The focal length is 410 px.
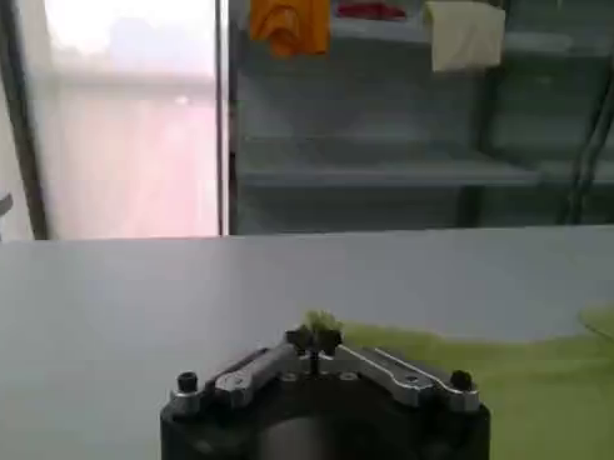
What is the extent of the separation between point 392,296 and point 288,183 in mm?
687

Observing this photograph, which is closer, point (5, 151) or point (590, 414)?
point (590, 414)

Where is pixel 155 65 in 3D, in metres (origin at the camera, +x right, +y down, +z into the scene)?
(-0.528, -0.572, 1.412)

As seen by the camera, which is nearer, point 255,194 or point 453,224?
point 255,194

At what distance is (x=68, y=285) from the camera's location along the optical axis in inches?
15.03

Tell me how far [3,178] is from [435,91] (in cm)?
160.7

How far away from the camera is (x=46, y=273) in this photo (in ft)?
1.313

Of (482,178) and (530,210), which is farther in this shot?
(530,210)

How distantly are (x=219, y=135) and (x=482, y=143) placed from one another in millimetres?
940

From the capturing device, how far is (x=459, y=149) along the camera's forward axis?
1460 millimetres

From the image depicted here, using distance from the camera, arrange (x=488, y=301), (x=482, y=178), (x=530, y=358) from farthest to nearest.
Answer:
(x=482, y=178) → (x=488, y=301) → (x=530, y=358)

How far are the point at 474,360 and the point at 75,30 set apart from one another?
1571 millimetres

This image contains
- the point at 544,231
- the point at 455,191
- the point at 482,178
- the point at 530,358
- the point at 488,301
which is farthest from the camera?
the point at 455,191

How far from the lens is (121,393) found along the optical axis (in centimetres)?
26.7

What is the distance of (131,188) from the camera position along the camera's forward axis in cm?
155.9

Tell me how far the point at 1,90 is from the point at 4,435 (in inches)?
61.40

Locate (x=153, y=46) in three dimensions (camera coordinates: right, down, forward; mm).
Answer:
(-528, -628, 1390)

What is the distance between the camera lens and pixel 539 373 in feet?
0.939

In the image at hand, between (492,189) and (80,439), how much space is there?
163.2cm

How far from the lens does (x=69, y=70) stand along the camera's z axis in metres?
1.379

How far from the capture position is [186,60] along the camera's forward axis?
1422mm

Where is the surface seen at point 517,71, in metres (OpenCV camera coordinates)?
(0.702, -0.530, 1.418)

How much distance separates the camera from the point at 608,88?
3.516ft
